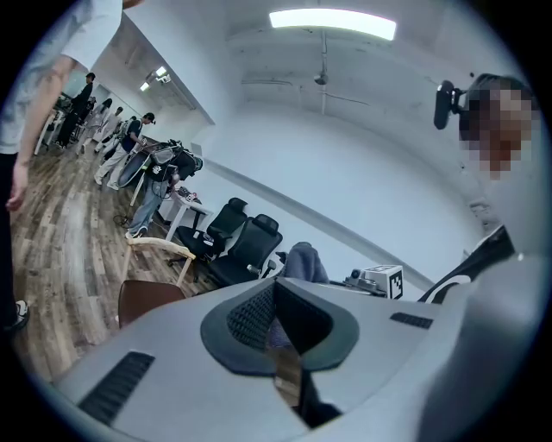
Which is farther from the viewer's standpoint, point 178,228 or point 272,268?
point 178,228

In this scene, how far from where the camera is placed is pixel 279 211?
1.775 meters

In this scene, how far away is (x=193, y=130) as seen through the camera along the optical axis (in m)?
2.281

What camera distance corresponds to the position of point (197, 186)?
7.179 ft

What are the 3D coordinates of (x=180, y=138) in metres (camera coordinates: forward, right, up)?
(2.329, -2.149, 1.812)

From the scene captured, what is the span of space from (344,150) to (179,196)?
7.643 feet

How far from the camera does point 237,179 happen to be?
2.027 meters

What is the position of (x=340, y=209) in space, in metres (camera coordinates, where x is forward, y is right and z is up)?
(1.454, 0.780, 0.099)

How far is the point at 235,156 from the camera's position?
1.948 meters

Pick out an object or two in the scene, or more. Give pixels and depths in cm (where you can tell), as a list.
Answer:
- cloth [302,258]: 17.4 cm
- brown seat [146,297]

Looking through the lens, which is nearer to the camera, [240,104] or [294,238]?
[294,238]

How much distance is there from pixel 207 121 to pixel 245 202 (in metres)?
1.923

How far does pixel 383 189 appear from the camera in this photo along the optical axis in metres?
1.362

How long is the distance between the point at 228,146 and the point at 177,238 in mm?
1830

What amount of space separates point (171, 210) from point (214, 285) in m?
1.632

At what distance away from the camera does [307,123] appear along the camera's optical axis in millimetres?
1781

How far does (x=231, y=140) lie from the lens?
2050mm
